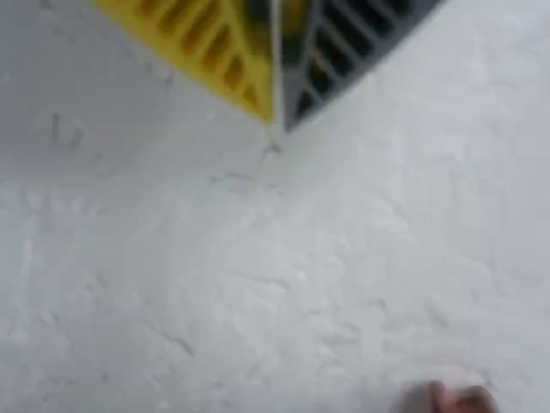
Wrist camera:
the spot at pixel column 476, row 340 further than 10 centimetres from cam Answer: Yes.
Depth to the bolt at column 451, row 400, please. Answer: 14.3 centimetres.
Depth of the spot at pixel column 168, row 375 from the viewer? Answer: 14.4 centimetres.
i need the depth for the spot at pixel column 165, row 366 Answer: 14.5 centimetres.
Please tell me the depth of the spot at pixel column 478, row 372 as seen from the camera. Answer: 14.4 centimetres.
